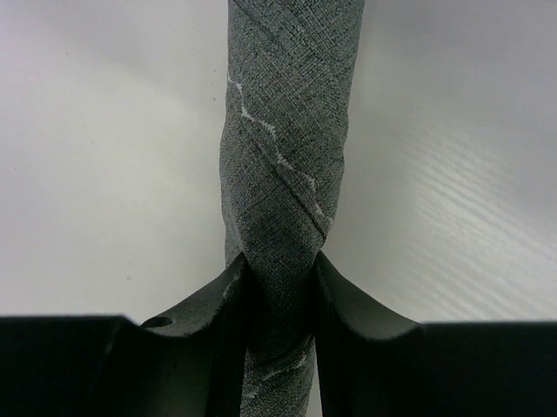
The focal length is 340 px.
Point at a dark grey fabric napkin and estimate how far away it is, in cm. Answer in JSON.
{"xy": [292, 48], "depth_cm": 10.8}
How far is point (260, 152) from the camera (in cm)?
11.3
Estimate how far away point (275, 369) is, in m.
0.12
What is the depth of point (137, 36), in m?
0.18
